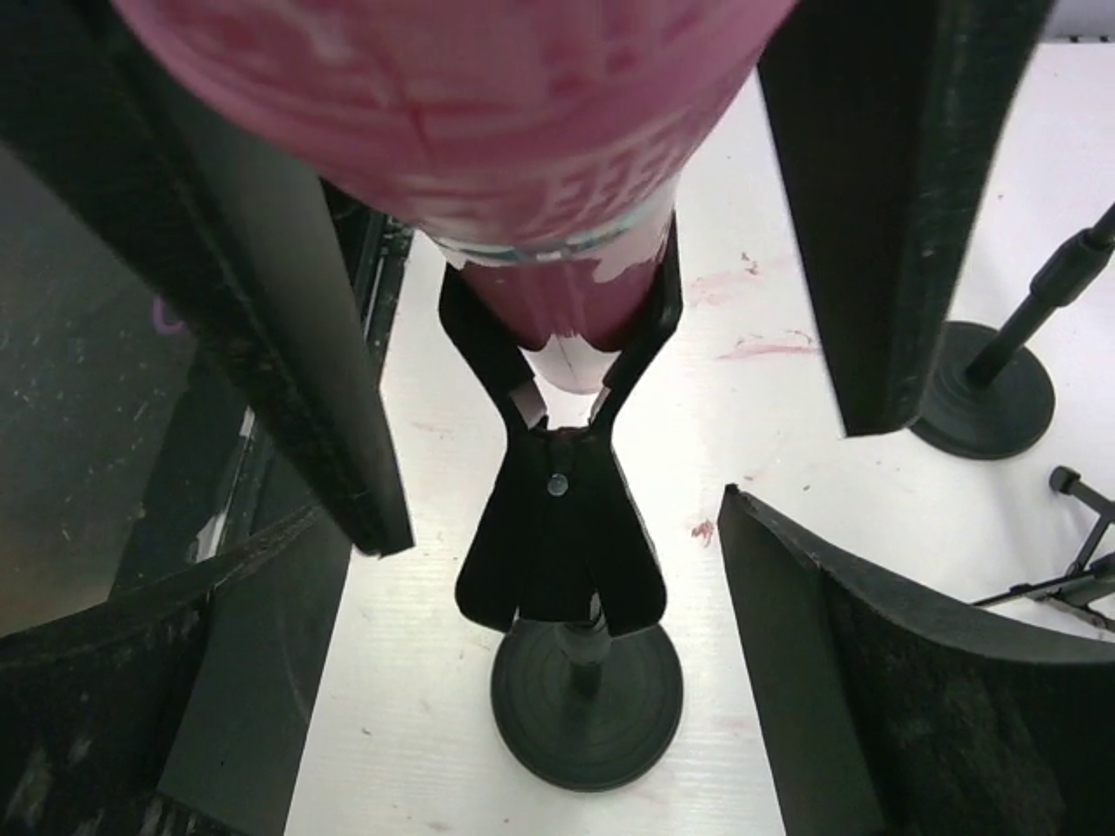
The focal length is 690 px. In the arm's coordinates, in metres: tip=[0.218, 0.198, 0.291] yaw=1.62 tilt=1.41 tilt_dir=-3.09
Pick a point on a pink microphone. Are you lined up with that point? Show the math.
Pink microphone: pixel (408, 117)
Going straight down, the gripper lands at: (562, 705)
Offset right in the picture ≈ -0.004 m
Offset up in the picture ≈ -0.013 m (as if seen from straight overhead; perspective puts the point's pixel above the landing spot)
Picture right, in the arm's axes = (cos(yaw), sin(yaw)) = (cos(1.62), sin(1.62)) = (-0.049, 0.999)
Picture up, in the arm's axes = (-sin(yaw), cos(yaw)) = (-0.999, -0.049)
Move = offset right * picture right + offset up * picture up = -0.004 * (-0.049, 0.999) + (-0.013) * (-0.999, -0.049) = (0.013, -0.003) m
Goal = tip + move = (0.218, 0.198) + (0.013, -0.003) = (0.231, 0.195) m
Distance to move = sqrt(0.013^2 + (-0.003)^2) = 0.013 m
Lined up (within 0.02 m)? 0.013 < 0.02, so yes
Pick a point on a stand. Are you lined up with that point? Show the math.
Stand: pixel (563, 492)
Going straight down, the gripper lands at: (562, 705)
Offset right in the picture ≈ 0.006 m
Offset up in the picture ≈ 0.016 m
Picture right, in the arm's axes = (cos(yaw), sin(yaw)) = (cos(1.62), sin(1.62)) = (-0.049, 0.999)
Picture up, in the arm's axes = (-sin(yaw), cos(yaw)) = (-0.999, -0.049)
Move = offset right * picture right + offset up * picture up = 0.006 * (-0.049, 0.999) + 0.016 * (-0.999, -0.049) = (-0.016, 0.005) m
Goal = tip + move = (0.218, 0.198) + (-0.016, 0.005) = (0.202, 0.203) m
Distance to move = sqrt((-0.016)^2 + 0.005^2) = 0.017 m
Lined up (within 0.02 m)? 0.017 < 0.02, so yes
